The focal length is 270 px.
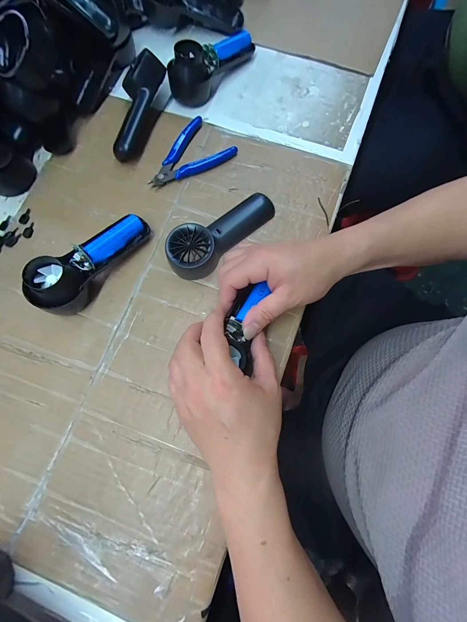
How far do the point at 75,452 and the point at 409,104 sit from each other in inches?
32.71

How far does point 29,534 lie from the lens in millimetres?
261

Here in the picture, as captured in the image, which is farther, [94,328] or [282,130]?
[282,130]

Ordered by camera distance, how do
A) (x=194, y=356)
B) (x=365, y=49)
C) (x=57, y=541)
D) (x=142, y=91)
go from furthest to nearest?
(x=365, y=49) → (x=142, y=91) → (x=57, y=541) → (x=194, y=356)

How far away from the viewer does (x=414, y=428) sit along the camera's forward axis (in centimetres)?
24.1

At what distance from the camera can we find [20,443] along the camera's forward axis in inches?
11.11

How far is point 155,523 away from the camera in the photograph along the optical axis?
263 mm

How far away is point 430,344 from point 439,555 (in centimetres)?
17.0

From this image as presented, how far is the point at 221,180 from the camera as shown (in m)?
0.359

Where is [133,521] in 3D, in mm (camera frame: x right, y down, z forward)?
(-99, 208, 263)

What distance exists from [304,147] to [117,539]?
0.513 metres

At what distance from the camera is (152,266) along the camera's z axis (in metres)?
0.330

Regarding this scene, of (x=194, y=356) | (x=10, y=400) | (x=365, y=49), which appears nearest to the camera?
(x=194, y=356)

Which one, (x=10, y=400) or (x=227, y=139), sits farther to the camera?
(x=227, y=139)

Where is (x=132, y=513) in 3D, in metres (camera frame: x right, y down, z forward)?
(-0.101, 0.202, 0.265)

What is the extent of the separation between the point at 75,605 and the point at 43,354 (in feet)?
0.794

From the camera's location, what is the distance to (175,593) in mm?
250

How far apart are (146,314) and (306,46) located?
0.968 meters

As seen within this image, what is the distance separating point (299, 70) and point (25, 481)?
0.640m

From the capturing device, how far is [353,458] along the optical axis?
0.270 meters

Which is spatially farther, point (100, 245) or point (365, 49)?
point (365, 49)

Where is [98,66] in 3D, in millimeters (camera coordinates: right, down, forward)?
(-202, -365, 398)

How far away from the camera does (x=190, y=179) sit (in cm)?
35.8
